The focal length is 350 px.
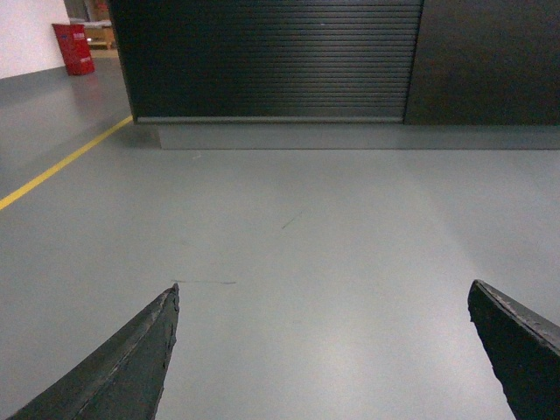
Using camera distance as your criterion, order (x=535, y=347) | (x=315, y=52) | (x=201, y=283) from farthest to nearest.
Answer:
(x=315, y=52) → (x=201, y=283) → (x=535, y=347)

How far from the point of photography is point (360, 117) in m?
1.70

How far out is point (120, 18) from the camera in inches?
59.91

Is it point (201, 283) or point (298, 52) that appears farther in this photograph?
point (298, 52)

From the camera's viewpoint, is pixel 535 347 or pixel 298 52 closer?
pixel 535 347

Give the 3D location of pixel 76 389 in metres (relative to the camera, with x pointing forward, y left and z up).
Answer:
(0.066, 0.040, -0.033)

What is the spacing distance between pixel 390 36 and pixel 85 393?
68.82 inches

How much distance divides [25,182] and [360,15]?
5.318 feet

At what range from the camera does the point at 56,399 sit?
6.5cm

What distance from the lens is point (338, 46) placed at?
155.0cm

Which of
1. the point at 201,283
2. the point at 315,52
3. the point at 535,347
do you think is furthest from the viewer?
the point at 315,52

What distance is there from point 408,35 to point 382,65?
0.504 ft

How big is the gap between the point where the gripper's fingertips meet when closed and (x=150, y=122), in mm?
1820

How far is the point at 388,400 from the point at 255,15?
1514 mm

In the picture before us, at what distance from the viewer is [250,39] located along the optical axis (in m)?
1.55

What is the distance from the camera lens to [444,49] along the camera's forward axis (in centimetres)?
153.2

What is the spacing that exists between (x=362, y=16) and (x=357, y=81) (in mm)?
266

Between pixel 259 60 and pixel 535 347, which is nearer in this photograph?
pixel 535 347

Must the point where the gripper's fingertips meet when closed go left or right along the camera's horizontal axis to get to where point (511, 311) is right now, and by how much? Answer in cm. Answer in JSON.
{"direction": "right", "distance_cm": 4.4}

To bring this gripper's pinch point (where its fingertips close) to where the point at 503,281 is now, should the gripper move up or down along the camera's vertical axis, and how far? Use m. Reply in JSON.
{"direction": "down", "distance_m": 0.155}

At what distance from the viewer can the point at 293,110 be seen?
1.69 meters

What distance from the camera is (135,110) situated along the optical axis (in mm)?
1697

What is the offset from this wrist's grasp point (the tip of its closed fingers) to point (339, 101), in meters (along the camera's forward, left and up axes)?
(1.566, -0.239, 0.574)

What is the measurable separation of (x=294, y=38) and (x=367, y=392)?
1.42 meters

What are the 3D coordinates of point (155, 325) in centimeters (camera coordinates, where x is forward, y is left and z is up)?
(8.5, 3.2, -2.6)

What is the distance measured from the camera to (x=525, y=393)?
8.0 cm

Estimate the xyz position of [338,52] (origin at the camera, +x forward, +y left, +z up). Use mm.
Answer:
(1562, -229, 738)
